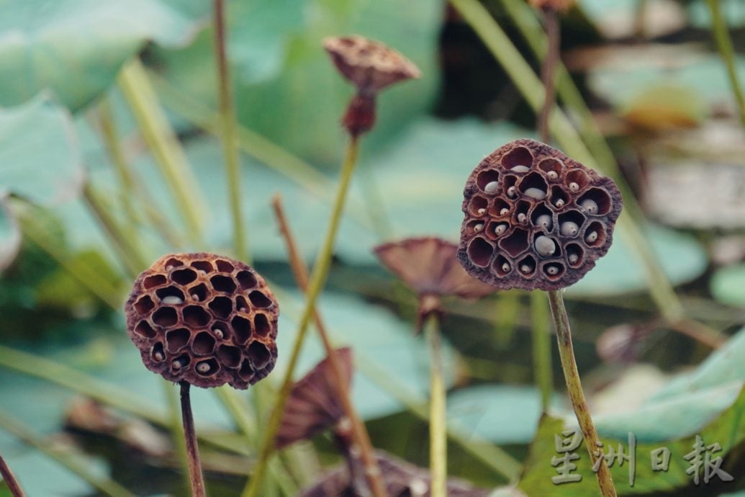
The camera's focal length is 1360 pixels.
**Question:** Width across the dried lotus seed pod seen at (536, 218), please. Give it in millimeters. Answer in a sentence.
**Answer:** The dried lotus seed pod seen at (536, 218) is roughly 89 mm across.

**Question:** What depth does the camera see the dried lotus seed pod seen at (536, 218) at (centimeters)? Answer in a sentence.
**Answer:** In camera coordinates, the dried lotus seed pod seen at (536, 218) has a depth of 73 cm.

